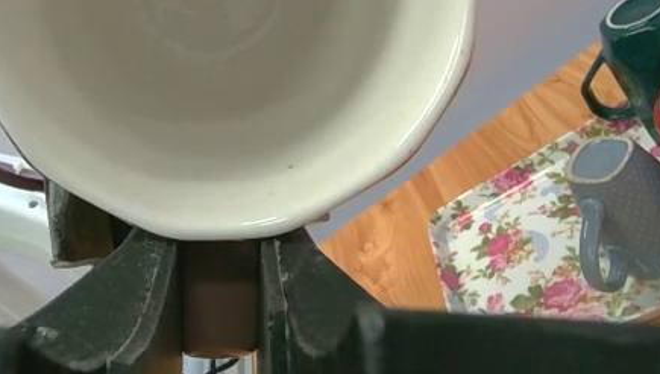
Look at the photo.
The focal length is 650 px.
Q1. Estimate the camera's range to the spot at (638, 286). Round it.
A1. 50cm or so.

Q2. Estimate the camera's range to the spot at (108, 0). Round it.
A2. 12cm or so.

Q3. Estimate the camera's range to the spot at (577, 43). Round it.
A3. 79cm or so.

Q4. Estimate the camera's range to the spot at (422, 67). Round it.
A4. 11cm or so.

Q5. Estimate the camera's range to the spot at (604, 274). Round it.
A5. 51cm or so.

